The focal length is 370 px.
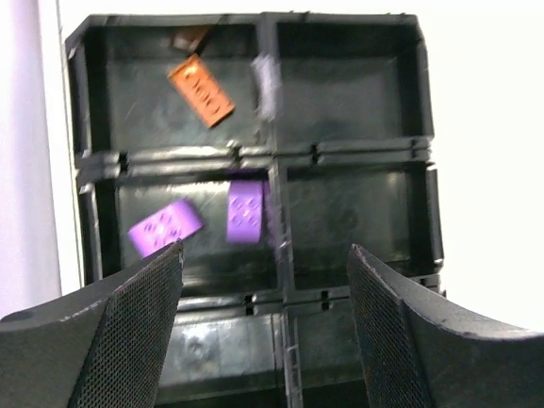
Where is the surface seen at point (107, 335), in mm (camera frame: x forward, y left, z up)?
(87, 39, -31)

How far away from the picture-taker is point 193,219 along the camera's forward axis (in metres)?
0.336

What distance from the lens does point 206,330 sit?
37.0 centimetres

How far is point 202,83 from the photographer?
0.365 meters

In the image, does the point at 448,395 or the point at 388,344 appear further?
the point at 388,344

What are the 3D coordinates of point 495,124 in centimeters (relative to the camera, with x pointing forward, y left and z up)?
(41.3, -25.5, 9.0)

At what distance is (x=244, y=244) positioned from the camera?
14.78 inches

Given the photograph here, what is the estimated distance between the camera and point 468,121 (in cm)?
41.0

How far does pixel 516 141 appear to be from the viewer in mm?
416

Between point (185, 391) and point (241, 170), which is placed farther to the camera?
point (185, 391)

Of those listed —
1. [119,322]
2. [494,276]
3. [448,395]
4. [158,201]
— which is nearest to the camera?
[448,395]

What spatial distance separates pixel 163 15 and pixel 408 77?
24.1cm

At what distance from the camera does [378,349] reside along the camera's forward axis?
0.103 m

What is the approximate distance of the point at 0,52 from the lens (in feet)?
1.107

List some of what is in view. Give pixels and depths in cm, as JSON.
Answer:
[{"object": "orange brick", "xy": [201, 90], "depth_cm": 36.5}, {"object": "black tray", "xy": [421, 90], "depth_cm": 35.7}]

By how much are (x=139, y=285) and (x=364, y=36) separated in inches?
12.54

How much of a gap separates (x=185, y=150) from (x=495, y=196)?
346 millimetres

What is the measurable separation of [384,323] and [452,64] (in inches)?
15.84
